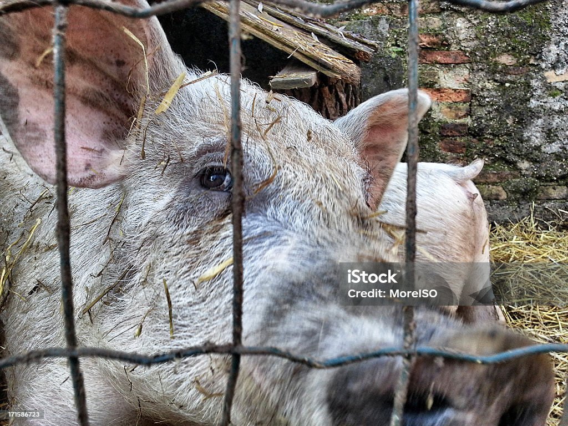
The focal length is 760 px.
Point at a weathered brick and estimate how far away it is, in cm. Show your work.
Pixel: (443, 56)
Edge pixels: (419, 56), (471, 60)
Apparent size = √((471 − 419)² + (60 − 56)²) = 52 px
Actual size ≈ 23.0 cm
Distance = focal length × actual size / apparent size = 760 × 23.0 / 52 = 336.2 cm
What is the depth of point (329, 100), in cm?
269.8
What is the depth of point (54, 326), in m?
1.949
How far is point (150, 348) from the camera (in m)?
1.698
